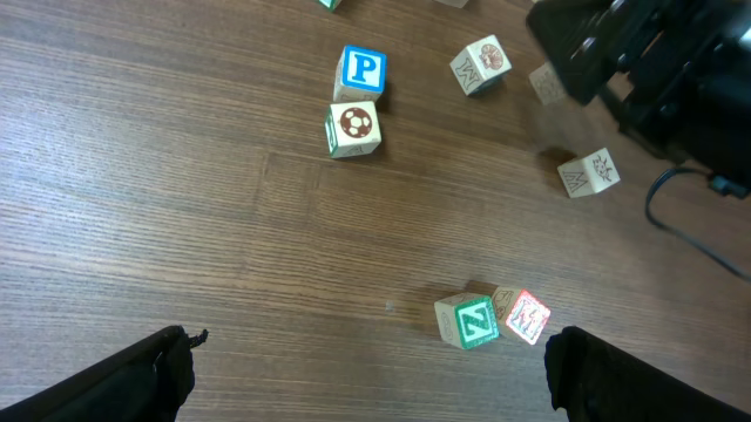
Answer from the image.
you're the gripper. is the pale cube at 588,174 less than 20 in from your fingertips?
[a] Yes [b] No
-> a
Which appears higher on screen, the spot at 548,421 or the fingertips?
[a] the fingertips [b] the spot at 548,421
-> a
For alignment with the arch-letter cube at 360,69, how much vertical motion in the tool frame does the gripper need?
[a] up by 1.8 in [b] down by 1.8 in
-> a
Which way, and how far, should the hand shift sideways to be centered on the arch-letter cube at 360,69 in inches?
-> left by 0.4 in
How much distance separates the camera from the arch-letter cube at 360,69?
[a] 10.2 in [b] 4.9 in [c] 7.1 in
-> a
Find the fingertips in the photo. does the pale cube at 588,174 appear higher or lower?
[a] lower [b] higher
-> b
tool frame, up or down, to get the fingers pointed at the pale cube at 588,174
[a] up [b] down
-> b
